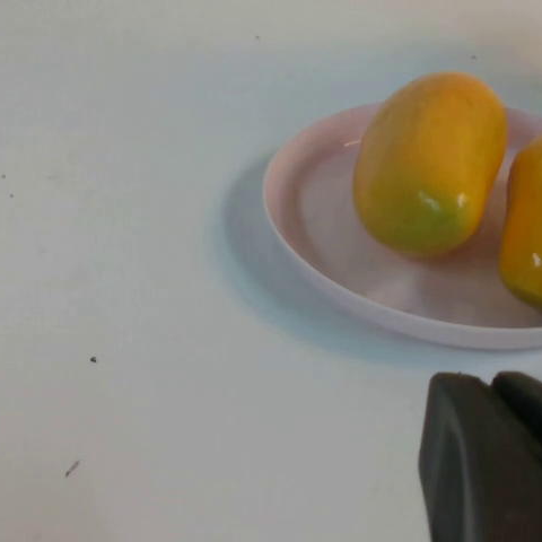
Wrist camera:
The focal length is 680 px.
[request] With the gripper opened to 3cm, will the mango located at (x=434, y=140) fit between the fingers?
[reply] no
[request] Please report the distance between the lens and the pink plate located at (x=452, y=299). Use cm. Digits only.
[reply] 30.6
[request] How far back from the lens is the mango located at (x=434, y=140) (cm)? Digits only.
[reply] 28.9
